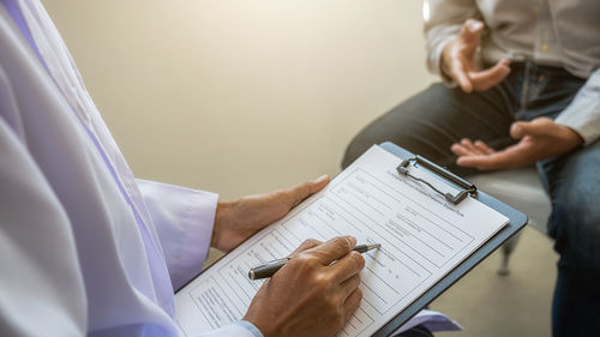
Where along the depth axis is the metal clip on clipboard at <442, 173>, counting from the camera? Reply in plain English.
The camera sees the metal clip on clipboard at <442, 173> at a depth of 665 mm.
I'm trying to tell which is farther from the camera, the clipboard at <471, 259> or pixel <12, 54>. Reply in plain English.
In this photo, of the clipboard at <471, 259> and pixel <12, 54>, the more distant one is the clipboard at <471, 259>.
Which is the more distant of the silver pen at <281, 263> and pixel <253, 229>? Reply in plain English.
Of the pair the silver pen at <281, 263> and pixel <253, 229>, the one farther out is pixel <253, 229>.
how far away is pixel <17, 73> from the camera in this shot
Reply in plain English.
Measured from the camera, pixel <17, 73> is 458 mm away.
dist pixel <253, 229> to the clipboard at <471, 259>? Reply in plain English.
From pixel <253, 229> to the clipboard at <471, 259> it is 295 mm.
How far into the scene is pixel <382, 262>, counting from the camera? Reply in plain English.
The depth of pixel <382, 262> is 619 mm.
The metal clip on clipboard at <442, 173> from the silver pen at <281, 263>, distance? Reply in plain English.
distance from the metal clip on clipboard at <442, 173> to the silver pen at <281, 263> is roughly 220 mm
